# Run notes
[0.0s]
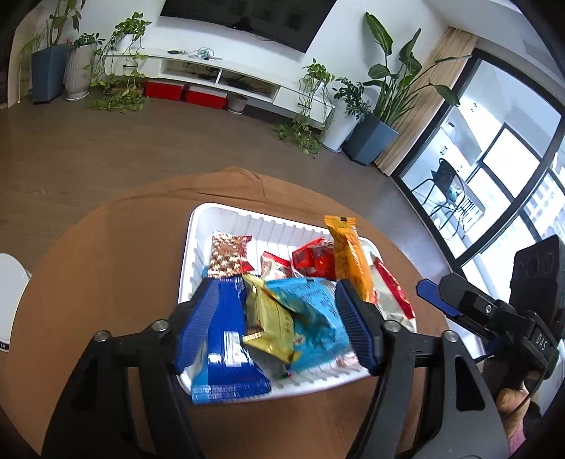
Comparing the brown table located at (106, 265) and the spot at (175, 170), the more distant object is the spot at (175, 170).
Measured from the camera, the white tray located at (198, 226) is 26.8 centimetres away.
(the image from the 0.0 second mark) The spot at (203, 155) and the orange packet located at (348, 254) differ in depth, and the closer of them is the orange packet located at (348, 254).
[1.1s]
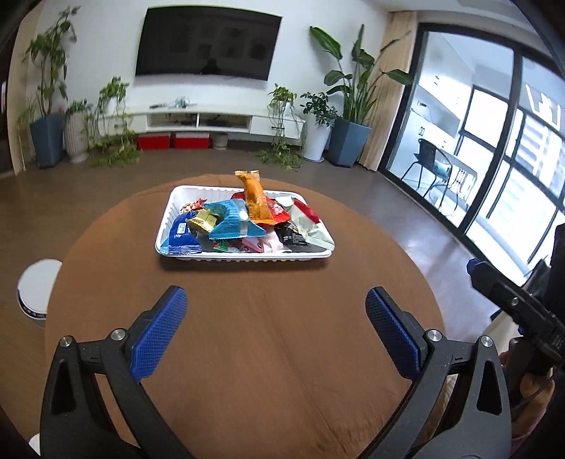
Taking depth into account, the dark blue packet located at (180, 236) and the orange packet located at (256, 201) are 15.8 centimetres apart.
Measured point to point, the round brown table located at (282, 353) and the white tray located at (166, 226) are 30.5 centimetres apart.
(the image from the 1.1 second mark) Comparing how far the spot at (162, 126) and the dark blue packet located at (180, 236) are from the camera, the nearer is the dark blue packet located at (180, 236).
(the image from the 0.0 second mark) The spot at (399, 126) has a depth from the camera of 236.7 centimetres.
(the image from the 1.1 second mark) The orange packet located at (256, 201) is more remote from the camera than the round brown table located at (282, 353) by 13.1 centimetres.
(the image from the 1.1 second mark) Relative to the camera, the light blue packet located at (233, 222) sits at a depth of 36.5 centimetres.
